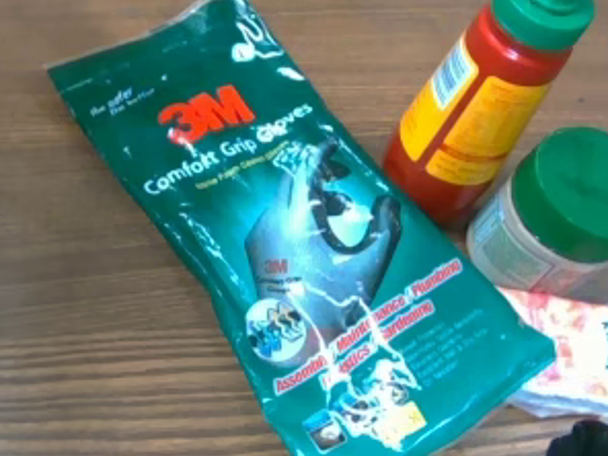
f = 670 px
distance camera to the spot at pixel 342,216 ... 36cm
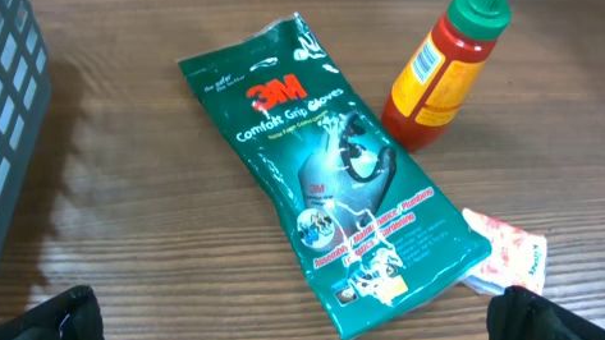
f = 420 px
distance camera to the spot at pixel 595,92 ... 47cm
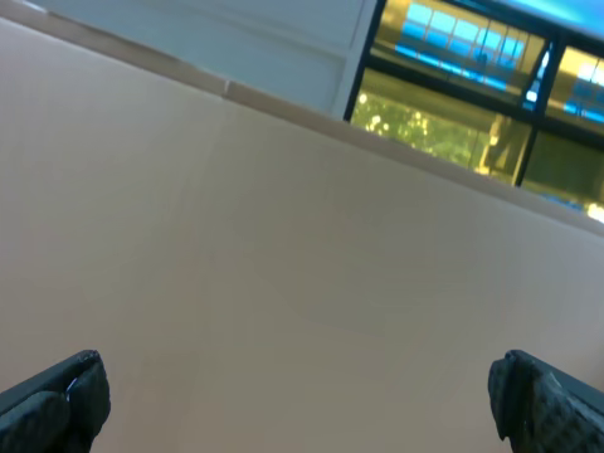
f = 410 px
distance camera to the spot at pixel 19,78 ... 61cm
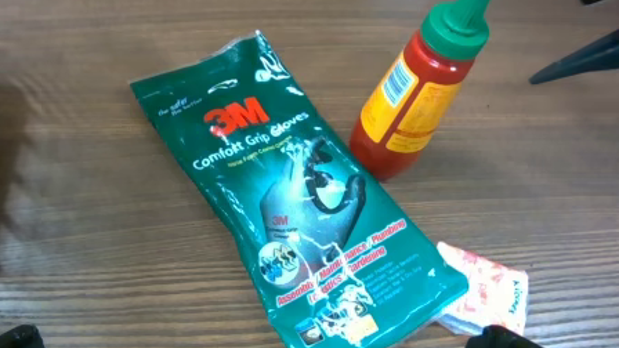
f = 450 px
distance camera to the spot at pixel 502,345 ... 9cm
